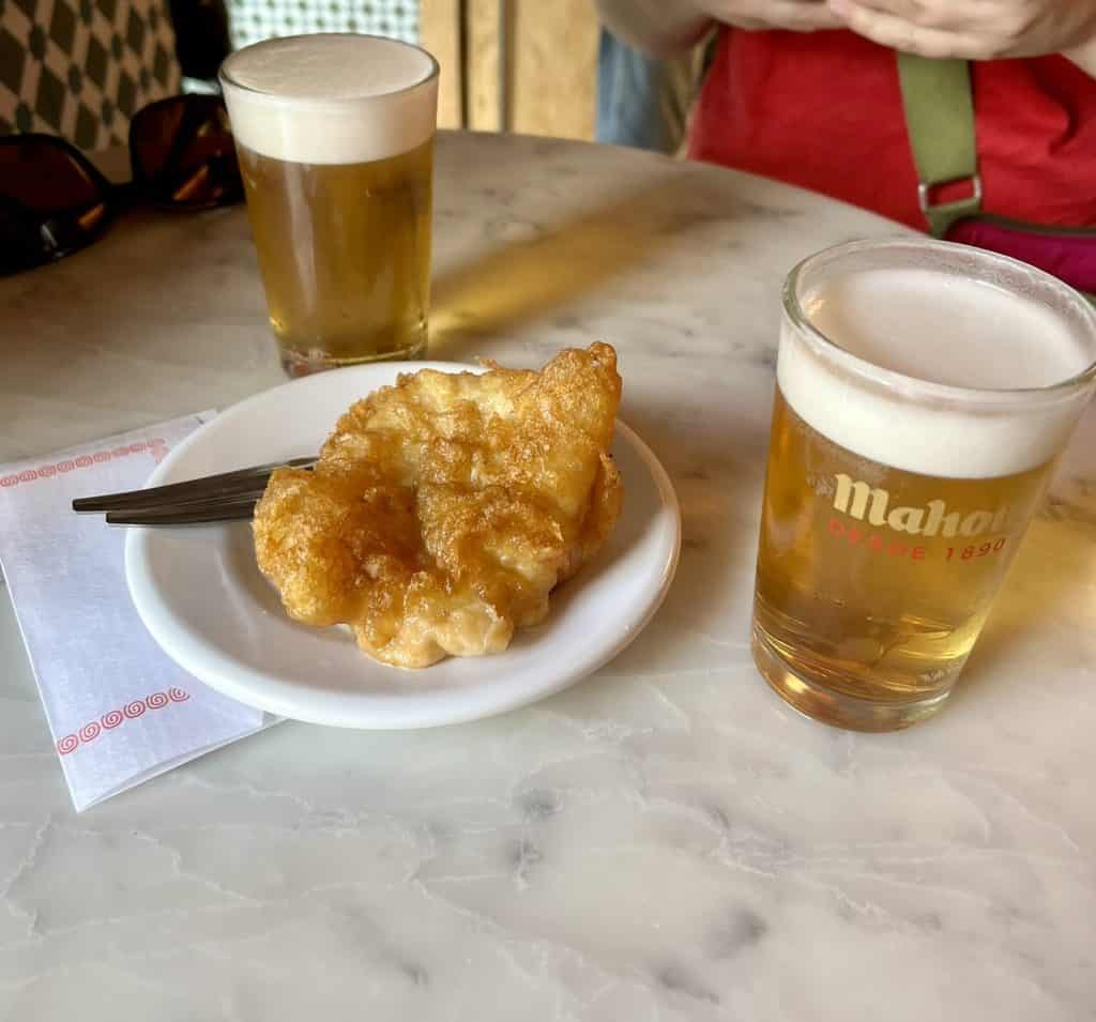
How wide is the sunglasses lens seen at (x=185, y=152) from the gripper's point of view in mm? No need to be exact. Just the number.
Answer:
50
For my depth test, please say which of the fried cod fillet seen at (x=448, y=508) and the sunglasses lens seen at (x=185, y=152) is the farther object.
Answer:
sunglasses lens
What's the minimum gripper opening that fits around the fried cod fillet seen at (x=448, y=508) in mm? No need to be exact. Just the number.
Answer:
72
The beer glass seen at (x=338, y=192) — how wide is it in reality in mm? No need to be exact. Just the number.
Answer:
59
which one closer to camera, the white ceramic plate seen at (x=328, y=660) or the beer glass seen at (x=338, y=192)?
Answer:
white ceramic plate
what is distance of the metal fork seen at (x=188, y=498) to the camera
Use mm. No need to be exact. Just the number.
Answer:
428
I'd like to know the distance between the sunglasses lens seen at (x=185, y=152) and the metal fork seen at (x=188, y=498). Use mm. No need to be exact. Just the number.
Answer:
244
